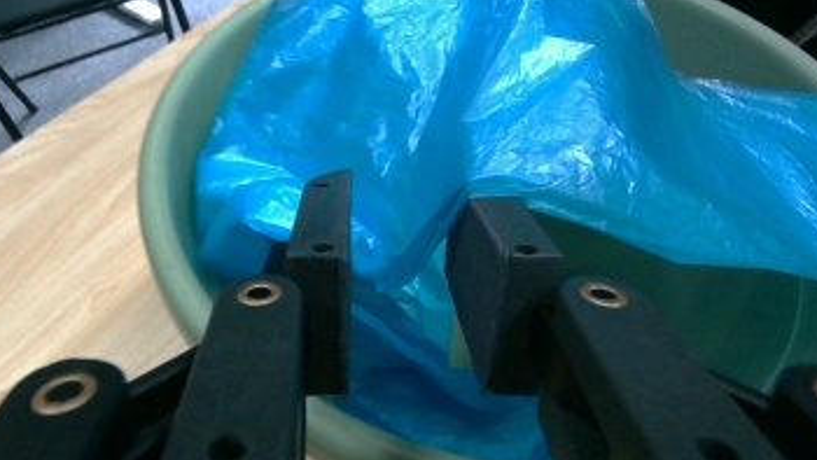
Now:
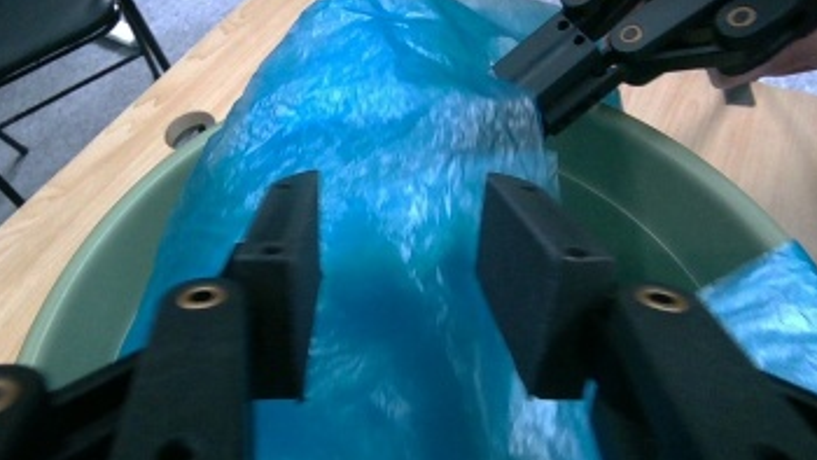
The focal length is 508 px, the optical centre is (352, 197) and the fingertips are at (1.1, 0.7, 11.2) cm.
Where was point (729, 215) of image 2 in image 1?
[761, 47]
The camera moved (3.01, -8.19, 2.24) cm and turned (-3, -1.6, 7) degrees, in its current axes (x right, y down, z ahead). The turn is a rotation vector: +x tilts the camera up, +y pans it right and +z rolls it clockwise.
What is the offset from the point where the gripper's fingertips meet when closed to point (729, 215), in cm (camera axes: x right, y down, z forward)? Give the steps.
In image 1: (761, 47)
Lens distortion: small
Corrected for the turn = (761, 47) rotated by (3, 1.6, -7) degrees = (769, -38)
Disparity in y = -38 - 215 = -253 px
Pixels from centre = -38 - 197 = -235 px
Depth = (focal length * move down - pixels from centre * move ahead) / disparity = (508 * (-8.19) - (-235) * 2.24) / (-253) = (-4160.52 - (-526.4)) / (-253) = -3634.12 / (-253) = 14.4 cm
Right of the camera ≈ 10.9 cm
Down from the camera ≈ 0.5 cm
From the fingertips = (right, down, depth) - fingertips = (10.9, 0.5, 14.4) - (1.1, 0.7, 11.2) = (9.8, -0.2, 3.2) cm
Between the fingers? no
